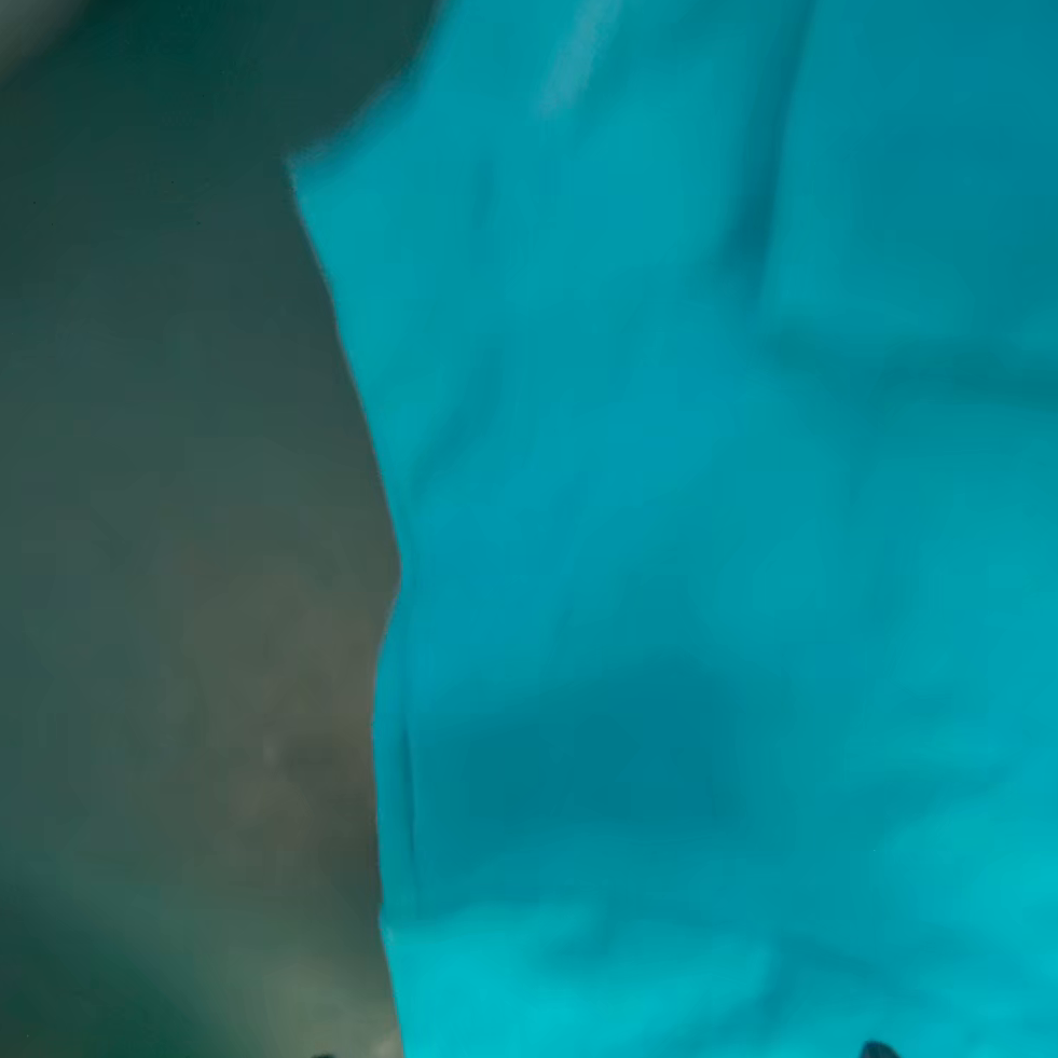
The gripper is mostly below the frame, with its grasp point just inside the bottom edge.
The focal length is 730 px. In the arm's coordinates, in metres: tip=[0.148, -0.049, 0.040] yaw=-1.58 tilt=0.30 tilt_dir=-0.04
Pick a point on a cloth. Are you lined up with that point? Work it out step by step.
Cloth: at (992, 360)
Going straight down, the gripper lands at: (593, 900)
Gap right in the picture ≈ 0.059 m
Gap up in the picture ≈ 0.085 m
Picture right, in the arm's axes = (cos(yaw), sin(yaw)) = (cos(-1.58), sin(-1.58)) = (-0.009, -1.000)
Picture up, in the arm's axes = (-sin(yaw), cos(yaw)) = (1.000, -0.009)
Move = gap right · picture right + gap up · picture up = 0.059 · (-0.009, -1.000) + 0.085 · (1.000, -0.009) = (0.084, -0.060) m
New position = tip + move = (0.148, -0.049) + (0.084, -0.060) = (0.232, -0.109) m
Distance to move = √(0.084² + (-0.060)²) = 0.103 m
Lined up (within 0.02 m)? 0.103 ≥ 0.02, so no
